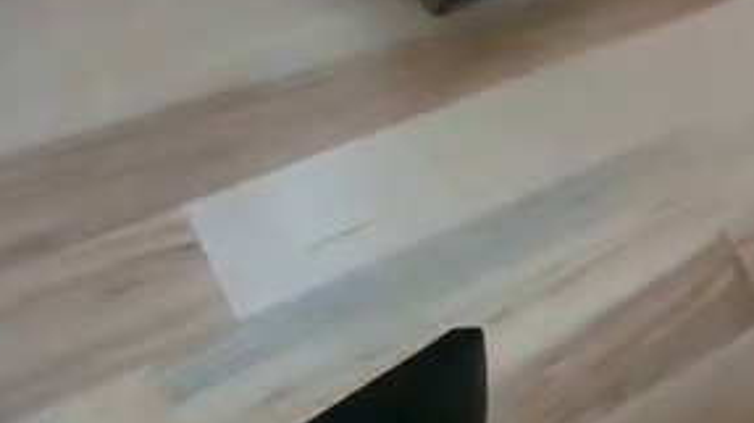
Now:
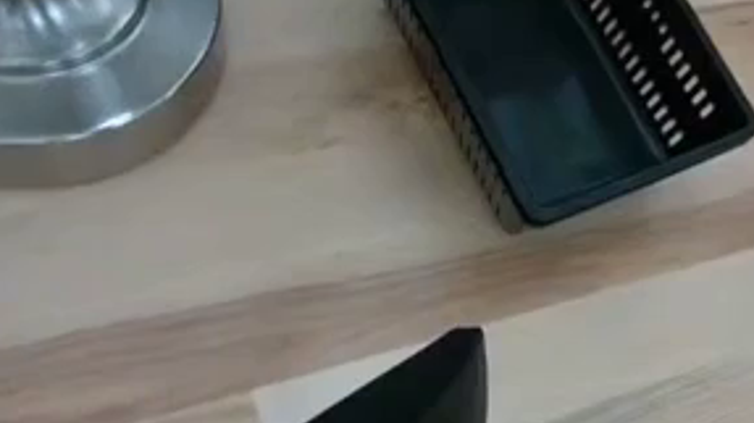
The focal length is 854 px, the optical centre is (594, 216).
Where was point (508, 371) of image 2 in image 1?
[454, 160]
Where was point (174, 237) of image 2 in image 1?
[66, 51]
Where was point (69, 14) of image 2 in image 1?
out of view
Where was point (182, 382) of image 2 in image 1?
[106, 203]
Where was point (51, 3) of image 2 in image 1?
out of view
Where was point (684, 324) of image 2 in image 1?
[635, 95]
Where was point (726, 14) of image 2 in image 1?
out of view
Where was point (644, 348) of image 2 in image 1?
[596, 123]
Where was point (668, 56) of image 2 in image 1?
out of view
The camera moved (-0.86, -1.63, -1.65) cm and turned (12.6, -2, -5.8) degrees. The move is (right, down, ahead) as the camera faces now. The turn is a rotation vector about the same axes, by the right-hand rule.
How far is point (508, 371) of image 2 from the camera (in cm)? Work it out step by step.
In image 1: (454, 160)
Lens distortion: small
Without the rotation = (454, 160) rotated by (-12.6, 2, 5.8) degrees = (480, 336)
Parallax in y = 336 − 371 = -35 px
Pixels from centre = 336 − 216 = 120 px
Depth = (focal length × move down − pixels from centre × move ahead) ÷ parallax = (854 × (-1.63) − 120 × (-1.65)) ÷ (-35) = (-1392.02 − (-198)) ÷ (-35) = -1194.02 ÷ (-35) = 34.1 cm
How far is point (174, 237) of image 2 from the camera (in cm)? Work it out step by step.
In image 1: (66, 51)
Lens distortion: small
Without the rotation = (66, 51) rotated by (-12.6, 2, 5.8) degrees = (127, 193)
Parallax in x = 127 − 174 = -47 px
Pixels from centre = 127 − 594 = -467 px
Depth = (focal length × move right − pixels from centre × move ahead) ÷ parallax = (854 × (-0.86) − (-467) × (-1.65)) ÷ (-47) = (-734.44 − 770.55) ÷ (-47) = -1504.99 ÷ (-47) = 32.0 cm
